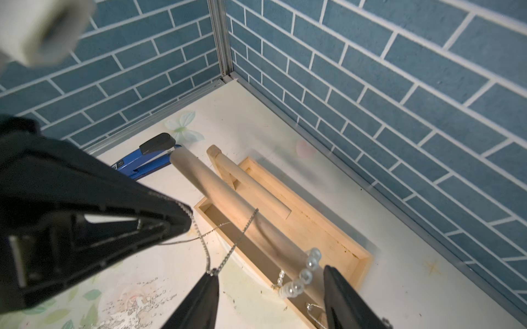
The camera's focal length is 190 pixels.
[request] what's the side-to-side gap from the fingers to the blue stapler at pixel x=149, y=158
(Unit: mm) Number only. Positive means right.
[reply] -254
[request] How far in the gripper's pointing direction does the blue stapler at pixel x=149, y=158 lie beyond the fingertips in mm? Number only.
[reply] 301
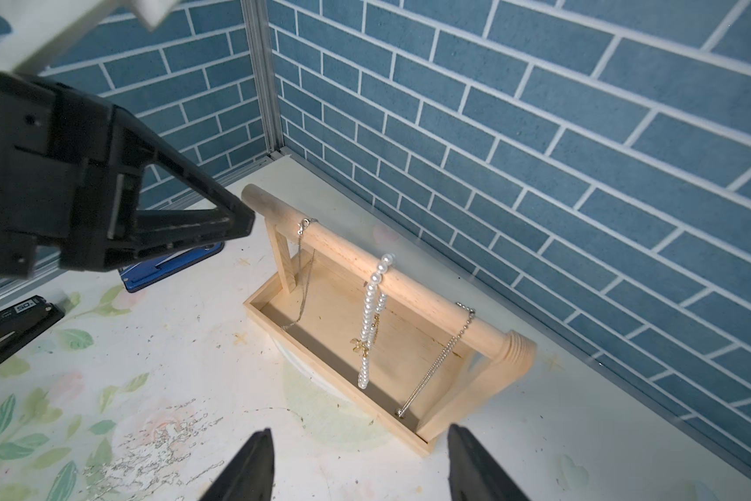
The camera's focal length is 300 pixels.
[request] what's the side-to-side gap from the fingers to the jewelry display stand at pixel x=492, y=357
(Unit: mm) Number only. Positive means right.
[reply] 86
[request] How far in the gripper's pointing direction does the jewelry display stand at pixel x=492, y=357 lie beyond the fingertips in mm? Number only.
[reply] 81
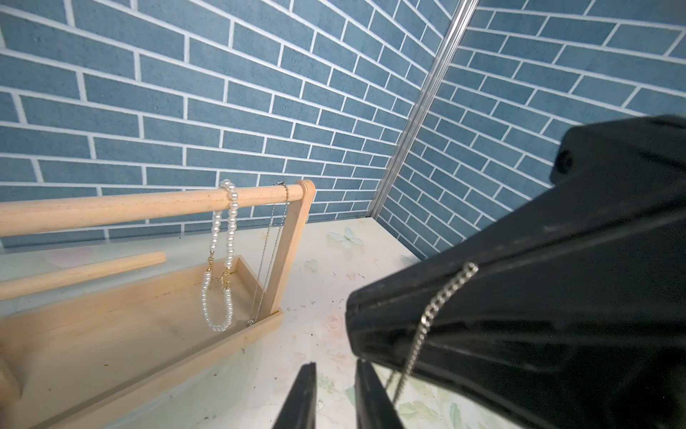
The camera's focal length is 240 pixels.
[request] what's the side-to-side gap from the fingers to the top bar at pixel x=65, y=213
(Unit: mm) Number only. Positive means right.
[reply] -147
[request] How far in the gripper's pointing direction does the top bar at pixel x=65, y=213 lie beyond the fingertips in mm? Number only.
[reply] 59
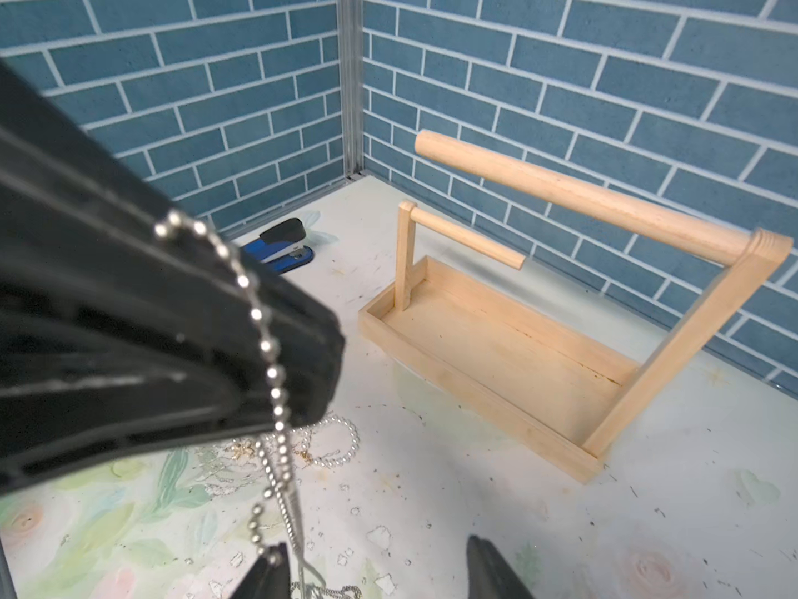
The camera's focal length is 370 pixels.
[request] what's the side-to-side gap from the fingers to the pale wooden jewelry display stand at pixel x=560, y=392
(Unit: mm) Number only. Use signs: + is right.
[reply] 228
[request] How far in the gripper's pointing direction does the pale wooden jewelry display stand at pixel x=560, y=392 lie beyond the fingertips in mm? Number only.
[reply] 316
